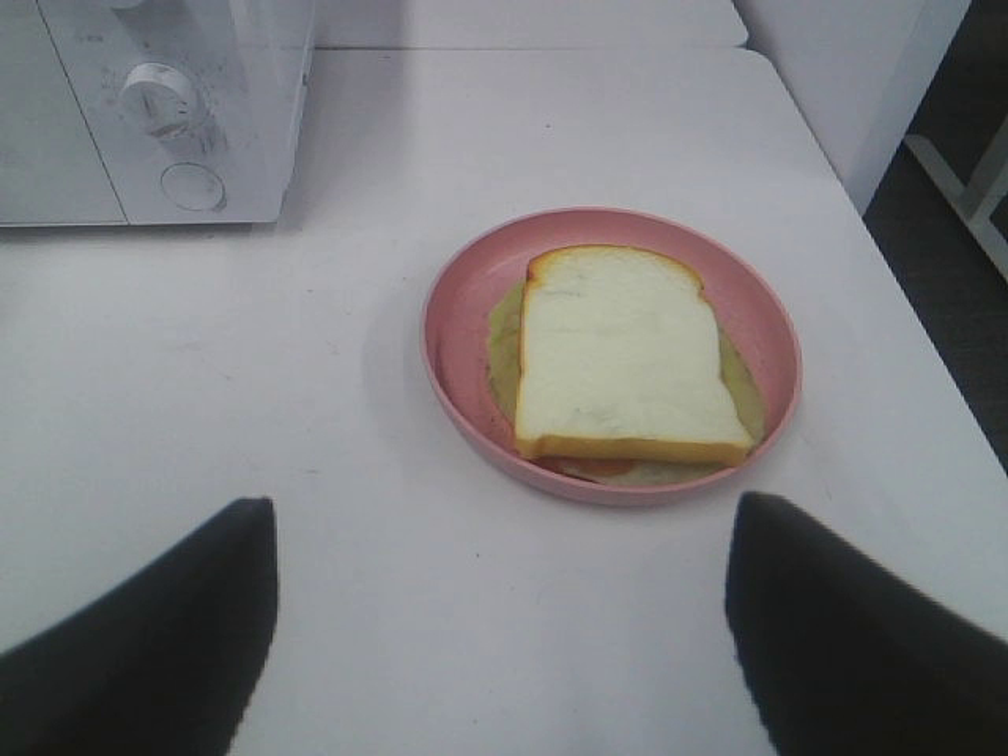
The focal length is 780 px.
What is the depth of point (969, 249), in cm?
165.4
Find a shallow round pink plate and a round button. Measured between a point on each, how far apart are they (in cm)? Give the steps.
Shallow round pink plate: at (474, 282), depth ≈ 48.1 cm
Round button: at (191, 185), depth ≈ 47.8 cm
Difference across the image ≈ 18.0 cm
Depth difference = 48.1 − 47.8 = 0.3 cm
Distance = √(difference across the image² + depth difference²) = √(18.0² + 0.3²) = 18.0 cm
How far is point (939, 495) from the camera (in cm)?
41.3
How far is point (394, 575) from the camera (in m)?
0.37
